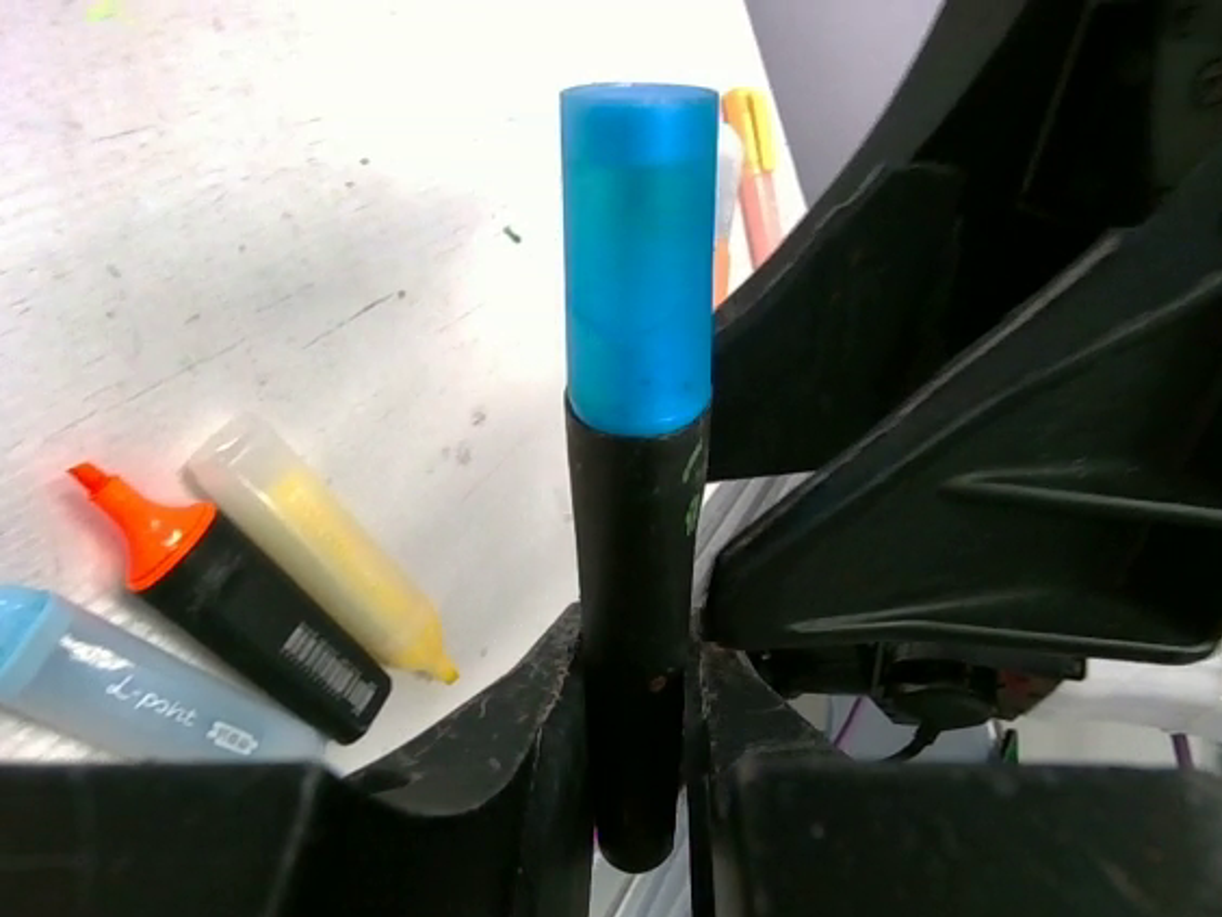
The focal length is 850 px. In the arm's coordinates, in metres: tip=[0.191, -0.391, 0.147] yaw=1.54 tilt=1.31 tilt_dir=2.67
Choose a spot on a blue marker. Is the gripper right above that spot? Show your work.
Blue marker: at (638, 139)
Going straight down, the gripper lands at: (646, 624)
Error right in the picture ≈ -0.068 m
Error up in the picture ≈ 0.038 m
Picture right, in the arm's axes = (cos(yaw), sin(yaw)) = (cos(1.54), sin(1.54)) = (0.031, 1.000)
Picture up, in the arm's axes = (-sin(yaw), cos(yaw)) = (-1.000, 0.031)
Move = error right × picture right + error up × picture up = -0.068 × (0.031, 1.000) + 0.038 × (-1.000, 0.031) = (-0.040, -0.067) m
Goal = tip + move = (0.191, -0.391) + (-0.040, -0.067) = (0.151, -0.458) m
Distance to move = √((-0.040)² + (-0.067)²) = 0.078 m
Lined up (within 0.02 m)? 0.078 ≥ 0.02, so no
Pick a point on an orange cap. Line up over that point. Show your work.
Orange cap: at (161, 536)
Going straight down, the gripper lands at: (646, 624)
Error right in the picture ≈ -0.025 m
Error up in the picture ≈ 0.022 m
Picture right, in the arm's axes = (cos(yaw), sin(yaw)) = (cos(1.54), sin(1.54)) = (0.031, 1.000)
Picture up, in the arm's axes = (-sin(yaw), cos(yaw)) = (-1.000, 0.031)
Move = error right × picture right + error up × picture up = -0.025 × (0.031, 1.000) + 0.022 × (-1.000, 0.031) = (-0.023, -0.024) m
Goal = tip + move = (0.191, -0.391) + (-0.023, -0.024) = (0.168, -0.415) m
Distance to move = √((-0.023)² + (-0.024)²) = 0.033 m
Lined up before moving (within 0.02 m)? 0.033 ≥ 0.02, so no
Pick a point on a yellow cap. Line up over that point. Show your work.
Yellow cap: at (744, 107)
Going straight down, the gripper lands at: (646, 624)
Error right in the picture ≈ 0.235 m
Error up in the picture ≈ 0.290 m
Picture right, in the arm's axes = (cos(yaw), sin(yaw)) = (cos(1.54), sin(1.54)) = (0.031, 1.000)
Picture up, in the arm's axes = (-sin(yaw), cos(yaw)) = (-1.000, 0.031)
Move = error right × picture right + error up × picture up = 0.235 × (0.031, 1.000) + 0.290 × (-1.000, 0.031) = (-0.283, 0.244) m
Goal = tip + move = (0.191, -0.391) + (-0.283, 0.244) = (-0.092, -0.147) m
Distance to move = √((-0.283)² + 0.244²) = 0.374 m
Lined up before moving (within 0.02 m)? 0.374 ≥ 0.02, so no
